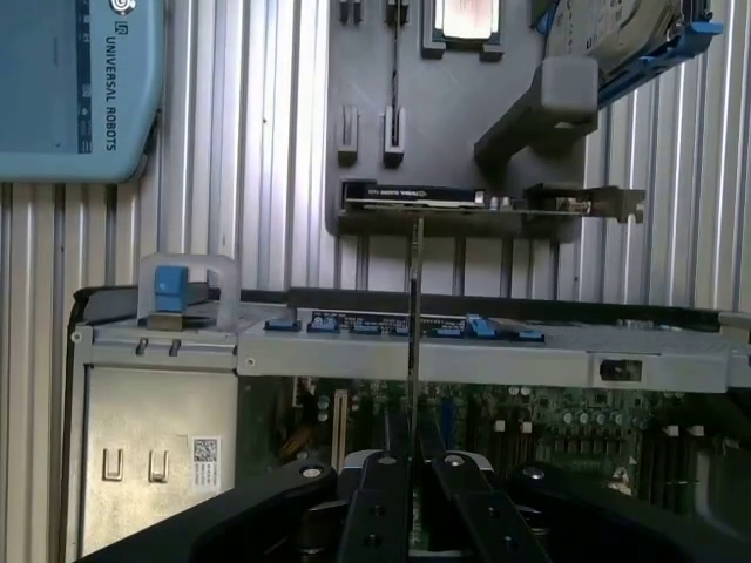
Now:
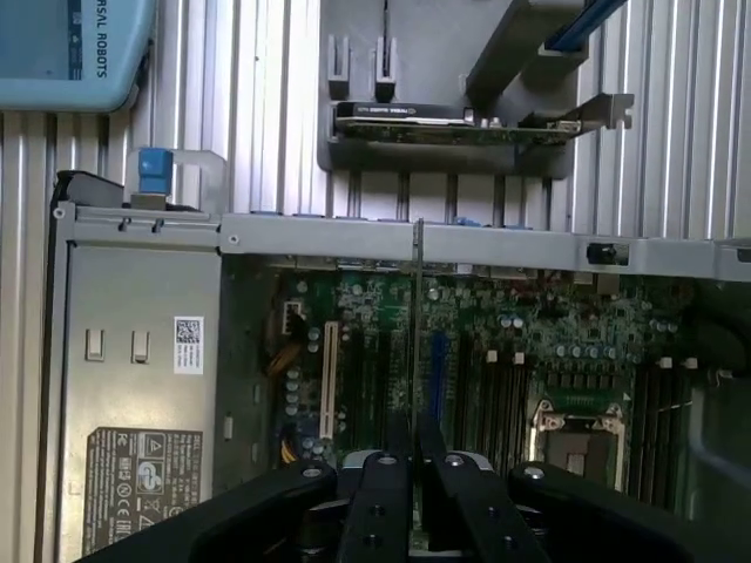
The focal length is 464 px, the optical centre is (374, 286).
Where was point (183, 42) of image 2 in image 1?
[191, 107]
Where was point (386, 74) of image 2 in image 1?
[395, 143]
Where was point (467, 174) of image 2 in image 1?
[475, 237]
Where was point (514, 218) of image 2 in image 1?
[522, 280]
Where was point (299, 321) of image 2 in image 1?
[309, 397]
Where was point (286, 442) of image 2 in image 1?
hidden
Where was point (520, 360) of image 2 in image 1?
[527, 429]
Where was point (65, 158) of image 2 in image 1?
[73, 224]
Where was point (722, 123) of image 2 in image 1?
[728, 185]
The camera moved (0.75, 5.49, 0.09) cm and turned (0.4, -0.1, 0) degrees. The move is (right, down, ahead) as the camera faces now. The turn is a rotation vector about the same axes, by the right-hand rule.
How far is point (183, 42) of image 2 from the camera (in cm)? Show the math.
Same point in image 1: (191, 107)
Lens distortion: small
Without the rotation = (191, 107) rotated by (-0.4, 0.1, 0) degrees = (192, 111)
Parallax in y = 111 - 42 = 69 px
Pixels from centre = 111 - 286 = -175 px
Depth = (focal length · move down - pixels from centre · move ahead) / parallax = (464 · 5.49 - (-175) · 0.09) / 69 = (2547.36 - (-15.75)) / 69 = 2563.11 / 69 = 37.1 cm
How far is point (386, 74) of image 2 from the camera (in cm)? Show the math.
Same point in image 1: (395, 143)
Lens distortion: small
Without the rotation = (395, 143) rotated by (-0.4, 0.1, 0) degrees = (396, 147)
Parallax in y = 147 - 74 = 73 px
Pixels from centre = 147 - 286 = -139 px
Depth = (focal length · move down - pixels from centre · move ahead) / parallax = (464 · 5.49 - (-139) · 0.09) / 73 = (2547.36 - (-12.51)) / 73 = 2559.87 / 73 = 35.1 cm
